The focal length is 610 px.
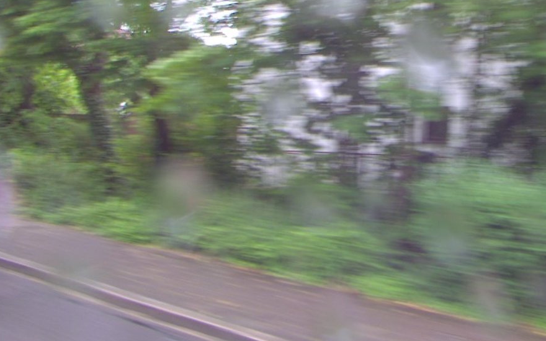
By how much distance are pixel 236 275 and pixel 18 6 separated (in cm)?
546

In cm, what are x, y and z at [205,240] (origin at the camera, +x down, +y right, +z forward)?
(102, -97, 951)

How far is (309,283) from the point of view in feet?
26.3

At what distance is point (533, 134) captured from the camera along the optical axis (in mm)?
10378

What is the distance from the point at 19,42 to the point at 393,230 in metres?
6.58

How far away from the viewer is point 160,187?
1406cm

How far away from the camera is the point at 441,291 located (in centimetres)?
707

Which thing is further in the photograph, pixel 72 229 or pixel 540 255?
pixel 72 229

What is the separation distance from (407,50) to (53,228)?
22.2 ft

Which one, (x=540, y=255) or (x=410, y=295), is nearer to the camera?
(x=540, y=255)

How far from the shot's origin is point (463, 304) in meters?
6.91

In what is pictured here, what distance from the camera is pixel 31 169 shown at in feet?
42.2

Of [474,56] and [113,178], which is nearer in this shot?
[474,56]

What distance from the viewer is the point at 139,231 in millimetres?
10315

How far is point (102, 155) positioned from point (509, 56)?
423 inches

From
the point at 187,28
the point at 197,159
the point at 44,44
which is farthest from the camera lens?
the point at 197,159

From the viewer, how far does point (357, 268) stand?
822cm

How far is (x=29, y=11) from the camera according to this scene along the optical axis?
38.7ft

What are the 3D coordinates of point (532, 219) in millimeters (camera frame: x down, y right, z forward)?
(509, 2763, 6184)

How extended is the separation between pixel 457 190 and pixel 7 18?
334 inches

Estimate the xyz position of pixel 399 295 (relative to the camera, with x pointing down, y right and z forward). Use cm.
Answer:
(148, 155, 736)

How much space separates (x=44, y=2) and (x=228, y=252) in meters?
4.53

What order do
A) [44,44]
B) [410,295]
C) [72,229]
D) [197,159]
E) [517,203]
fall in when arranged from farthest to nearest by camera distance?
[197,159] → [72,229] → [44,44] → [410,295] → [517,203]
